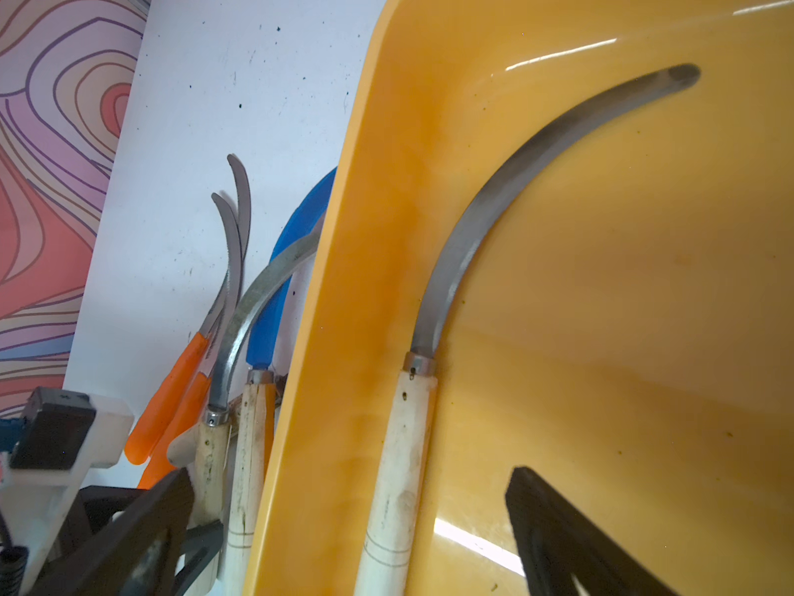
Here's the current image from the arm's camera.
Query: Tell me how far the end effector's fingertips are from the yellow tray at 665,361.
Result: 12.7 cm
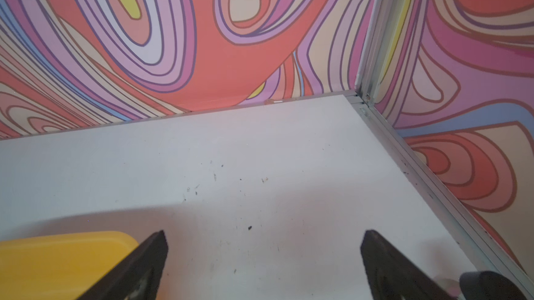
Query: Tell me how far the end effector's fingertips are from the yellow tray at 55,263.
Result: 24.9 cm
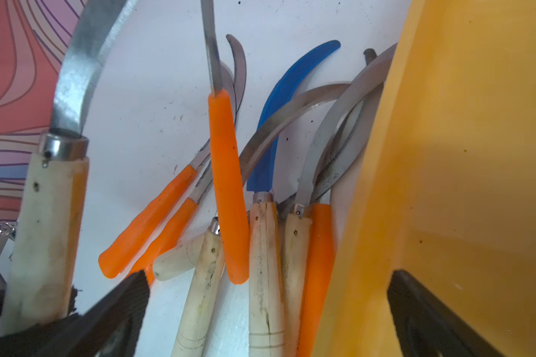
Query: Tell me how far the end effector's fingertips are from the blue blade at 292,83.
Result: 19.3 cm
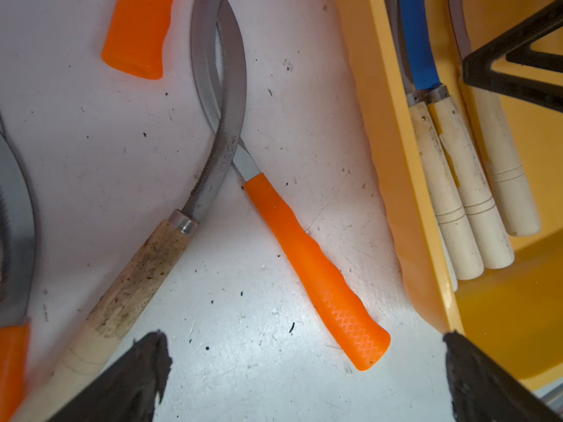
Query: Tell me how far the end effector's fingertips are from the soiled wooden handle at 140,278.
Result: 10.9 cm
